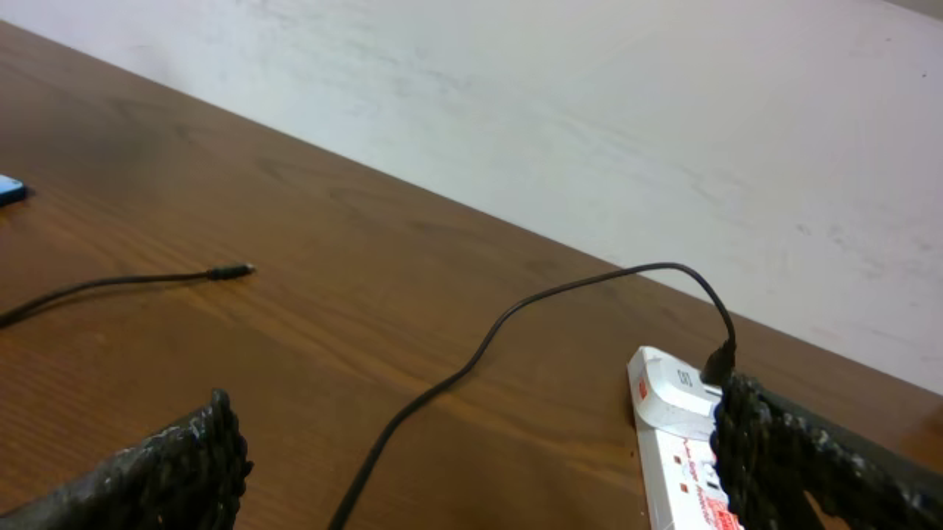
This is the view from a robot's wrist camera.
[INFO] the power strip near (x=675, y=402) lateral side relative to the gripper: right
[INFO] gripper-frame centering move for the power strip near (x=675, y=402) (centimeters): right 14.0, down 14.8
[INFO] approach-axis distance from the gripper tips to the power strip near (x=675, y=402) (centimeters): 18.3
